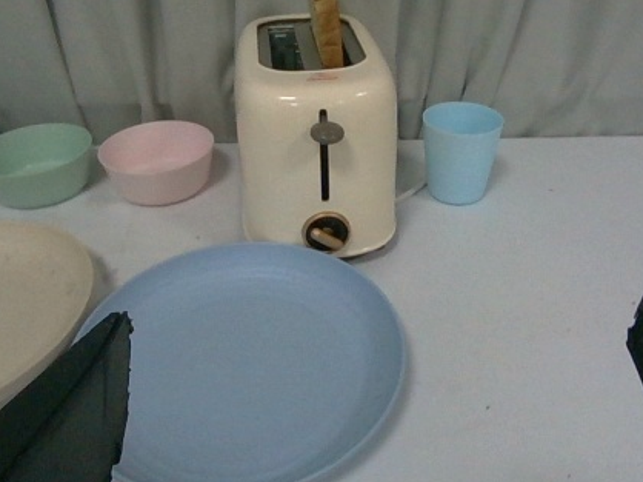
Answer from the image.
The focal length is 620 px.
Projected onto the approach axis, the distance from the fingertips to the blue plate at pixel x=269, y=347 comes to 24 cm.
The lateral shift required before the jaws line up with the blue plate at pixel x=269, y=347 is 4 cm to the left.
